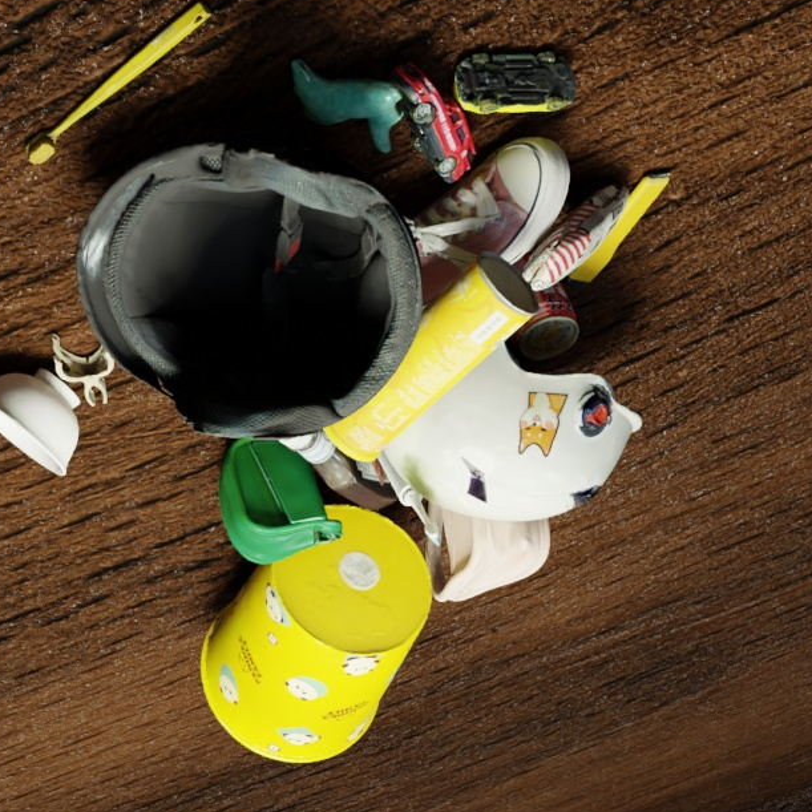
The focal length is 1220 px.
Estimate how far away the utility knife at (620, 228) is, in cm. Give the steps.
Opposite edges: (661, 171), (578, 281)
Physical size parallel to the image plane ≈ 13.6 cm
Size in pixels = √((661 − 578)² + (281 − 171)²) = 138 px
Depth = focal length × physical size / size in pixels = 1220 × 13.6 / 138 = 120.2 cm
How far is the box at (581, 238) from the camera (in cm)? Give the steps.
Opposite edges: (623, 187), (531, 286)
Physical size parallel to the image plane ≈ 12.4 cm
Size in pixels = √((623 − 531)² + (286 − 187)²) = 135 px
Depth = focal length × physical size / size in pixels = 1220 × 12.4 / 135 = 112.1 cm
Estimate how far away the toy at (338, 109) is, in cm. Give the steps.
Opposite edges: (292, 76), (403, 117)
Physical size parallel to the image plane ≈ 9.6 cm
Size in pixels = √((403 − 292)² + (117 − 76)²) = 118 px
Depth = focal length × physical size / size in pixels = 1220 × 9.6 / 118 = 99.3 cm
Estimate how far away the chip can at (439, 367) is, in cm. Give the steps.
Opposite edges: (339, 448), (518, 274)
Physical size parallel to the image plane ≈ 21.8 cm
Size in pixels = √((518 − 339)² + (448 − 274)²) = 250 px
Depth = focal length × physical size / size in pixels = 1220 × 21.8 / 250 = 106.4 cm
